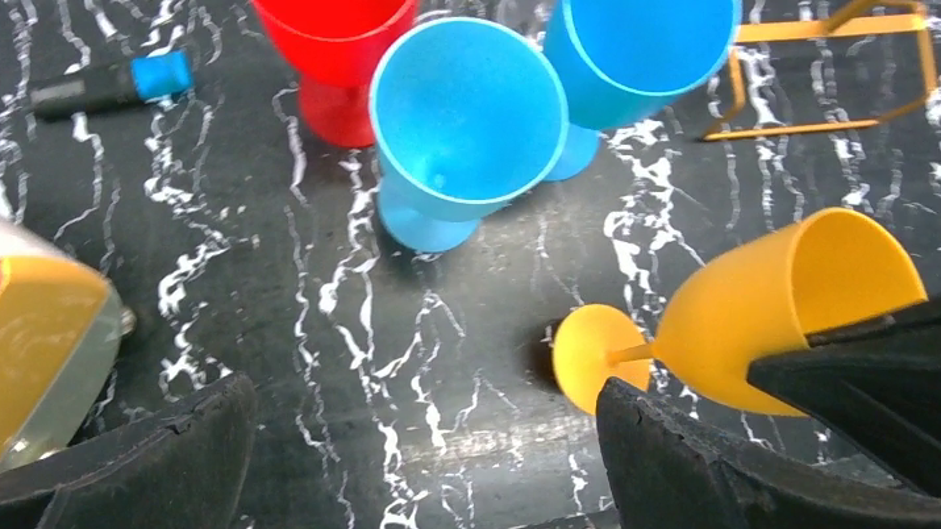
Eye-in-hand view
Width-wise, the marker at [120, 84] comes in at 2.8 cm.
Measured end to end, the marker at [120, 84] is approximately 10.5 cm.
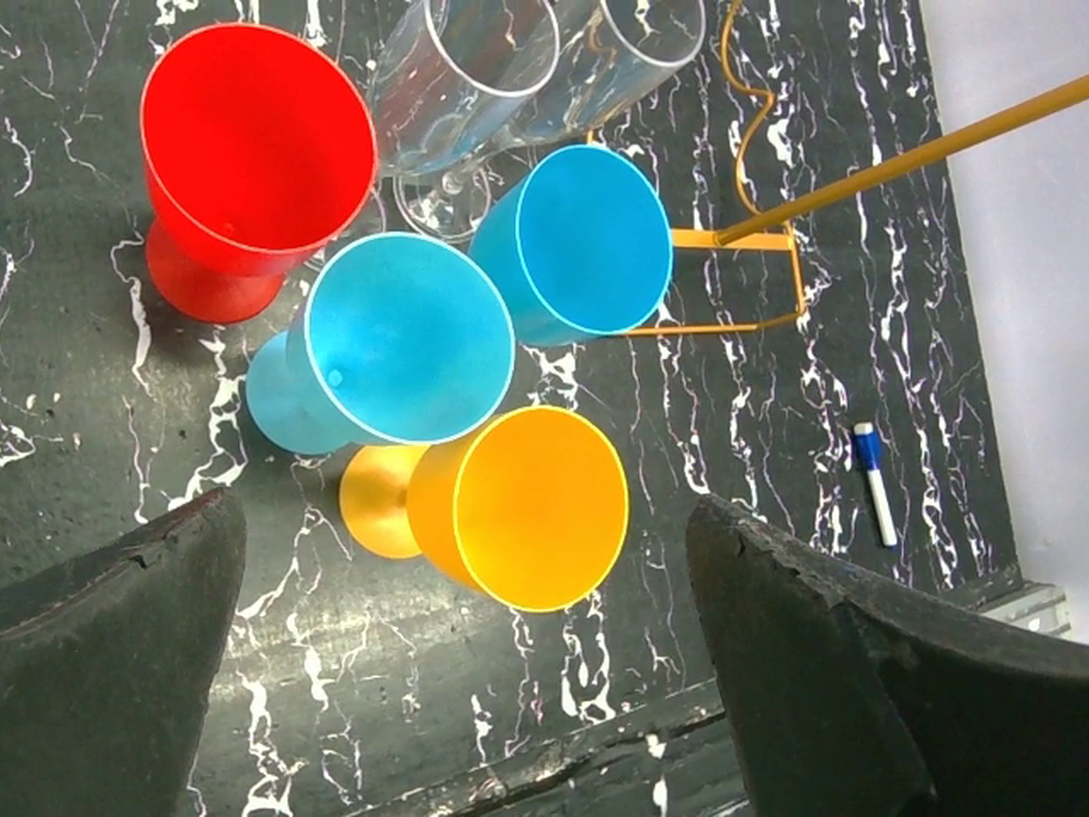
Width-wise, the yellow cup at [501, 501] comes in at 7.4 cm.
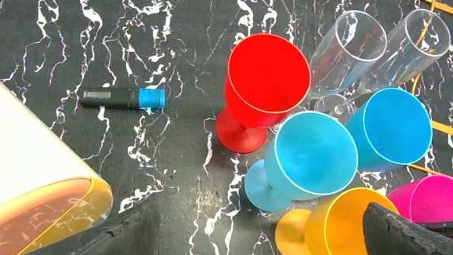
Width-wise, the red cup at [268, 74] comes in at 7.8 cm.
